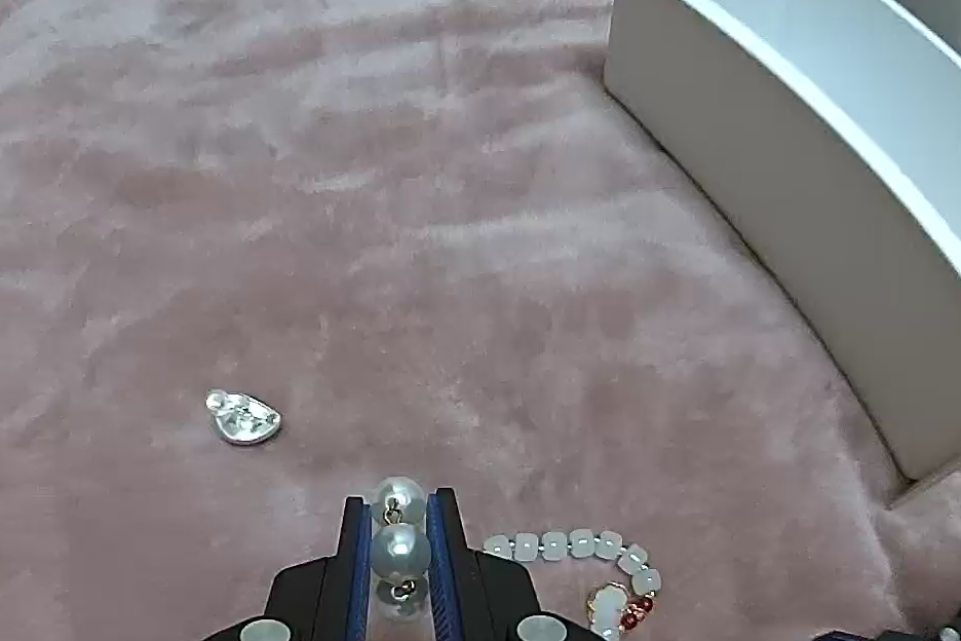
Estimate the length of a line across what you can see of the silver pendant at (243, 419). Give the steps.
Physical size ≈ 2.6 cm
Edges: (209, 412), (279, 428)
Size in the image = √((279 - 209)² + (428 - 412)²) = 72 px
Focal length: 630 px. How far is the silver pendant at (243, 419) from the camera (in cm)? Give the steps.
Depth = focal length · physical size / size in the image = 630 · 2.6 / 72 = 22.8 cm
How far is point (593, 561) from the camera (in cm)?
20.5
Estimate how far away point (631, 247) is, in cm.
27.0
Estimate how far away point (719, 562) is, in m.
0.198
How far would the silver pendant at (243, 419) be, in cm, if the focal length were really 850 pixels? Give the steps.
Depth = focal length · physical size / size in the image = 850 · 2.6 / 72 = 30.7 cm
